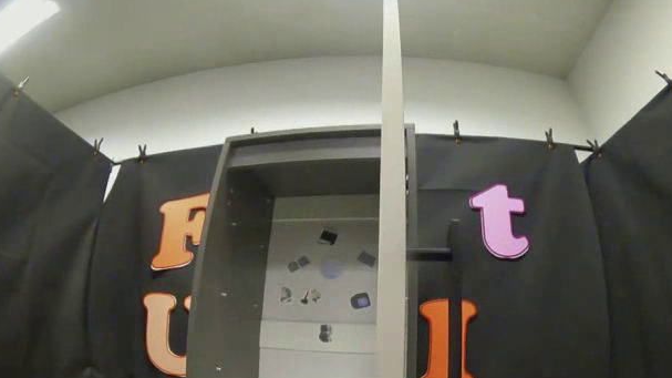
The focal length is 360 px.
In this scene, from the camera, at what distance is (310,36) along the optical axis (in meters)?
2.10

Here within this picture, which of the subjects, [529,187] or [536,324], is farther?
[529,187]

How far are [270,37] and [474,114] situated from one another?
1369 mm

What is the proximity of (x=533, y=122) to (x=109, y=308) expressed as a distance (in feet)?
7.92

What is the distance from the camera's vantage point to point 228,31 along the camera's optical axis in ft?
6.60

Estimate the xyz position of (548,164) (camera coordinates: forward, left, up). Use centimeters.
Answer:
(120.3, -80.1, 15.4)

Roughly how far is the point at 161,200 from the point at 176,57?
1.50m

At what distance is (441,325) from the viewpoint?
0.94 m

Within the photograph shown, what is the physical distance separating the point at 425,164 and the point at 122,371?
54.83 inches

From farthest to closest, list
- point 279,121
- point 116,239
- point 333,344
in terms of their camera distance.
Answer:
point 279,121, point 116,239, point 333,344

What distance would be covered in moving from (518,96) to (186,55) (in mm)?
2191

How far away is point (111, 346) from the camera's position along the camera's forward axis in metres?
0.97

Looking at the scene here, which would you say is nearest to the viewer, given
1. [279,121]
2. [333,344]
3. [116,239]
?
[333,344]

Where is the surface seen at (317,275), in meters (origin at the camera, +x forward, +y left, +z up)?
(0.812, 0.046, -0.228)

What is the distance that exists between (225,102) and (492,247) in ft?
5.76

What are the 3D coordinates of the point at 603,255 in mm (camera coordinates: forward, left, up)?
(942, -905, -193)

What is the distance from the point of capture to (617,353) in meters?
0.71

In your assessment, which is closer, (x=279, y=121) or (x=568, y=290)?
(x=568, y=290)

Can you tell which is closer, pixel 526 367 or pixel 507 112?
pixel 526 367

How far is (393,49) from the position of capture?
0.972 feet

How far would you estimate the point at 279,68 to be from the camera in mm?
2200

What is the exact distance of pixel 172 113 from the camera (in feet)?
6.81

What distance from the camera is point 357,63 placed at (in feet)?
7.17
